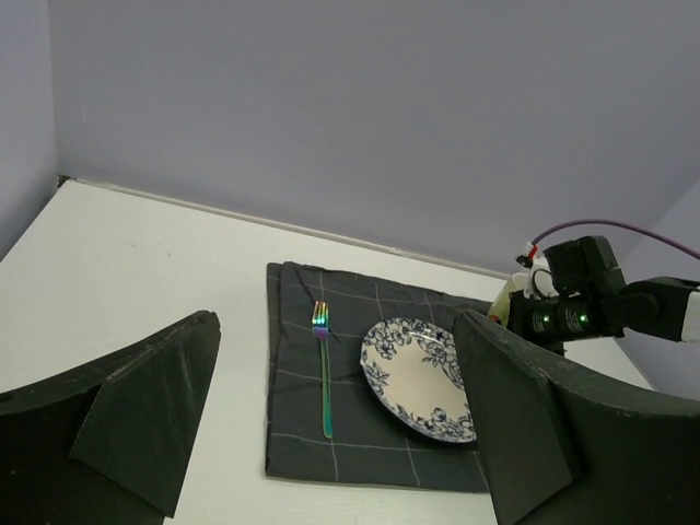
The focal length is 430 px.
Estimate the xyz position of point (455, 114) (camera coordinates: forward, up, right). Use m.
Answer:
(0.734, 0.266, 0.176)

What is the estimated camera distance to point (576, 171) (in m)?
0.837

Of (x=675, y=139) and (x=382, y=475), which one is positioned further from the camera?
(x=675, y=139)

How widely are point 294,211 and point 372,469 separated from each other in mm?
492

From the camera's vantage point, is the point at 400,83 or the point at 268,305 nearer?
the point at 268,305

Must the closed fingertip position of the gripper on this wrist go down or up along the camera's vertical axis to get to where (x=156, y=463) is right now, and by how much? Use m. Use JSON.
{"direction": "down", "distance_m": 0.031}

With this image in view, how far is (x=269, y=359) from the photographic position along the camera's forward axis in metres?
0.548

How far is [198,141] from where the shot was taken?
2.316 feet

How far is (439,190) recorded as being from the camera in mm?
825

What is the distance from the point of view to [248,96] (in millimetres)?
672

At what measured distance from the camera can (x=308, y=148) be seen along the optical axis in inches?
29.08

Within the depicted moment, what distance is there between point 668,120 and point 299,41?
69.3 centimetres

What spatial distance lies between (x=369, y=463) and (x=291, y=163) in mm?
503

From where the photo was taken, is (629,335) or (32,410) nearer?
(32,410)

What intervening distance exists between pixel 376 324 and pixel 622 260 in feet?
2.295

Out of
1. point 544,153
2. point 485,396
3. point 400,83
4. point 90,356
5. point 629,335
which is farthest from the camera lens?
point 629,335

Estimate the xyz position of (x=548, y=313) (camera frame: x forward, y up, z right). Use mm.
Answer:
(548, -57, 251)

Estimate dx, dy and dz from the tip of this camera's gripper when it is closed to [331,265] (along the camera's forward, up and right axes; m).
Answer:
(0.612, 0.022, -0.032)

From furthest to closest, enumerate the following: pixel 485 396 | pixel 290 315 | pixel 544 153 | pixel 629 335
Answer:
pixel 629 335, pixel 544 153, pixel 290 315, pixel 485 396

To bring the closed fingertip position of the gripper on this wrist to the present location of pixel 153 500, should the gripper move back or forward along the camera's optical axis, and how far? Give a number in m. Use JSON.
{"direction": "back", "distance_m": 0.048}

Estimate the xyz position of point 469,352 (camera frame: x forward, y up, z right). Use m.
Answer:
(0.132, -0.026, 0.036)

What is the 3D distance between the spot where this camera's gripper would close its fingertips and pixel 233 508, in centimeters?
34.2

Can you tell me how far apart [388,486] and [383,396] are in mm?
112

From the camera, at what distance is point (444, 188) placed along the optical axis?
2.705ft

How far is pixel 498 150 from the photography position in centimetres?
78.7

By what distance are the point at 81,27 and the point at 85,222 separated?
269mm

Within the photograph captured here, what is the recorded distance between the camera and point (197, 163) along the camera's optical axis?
2.394 feet
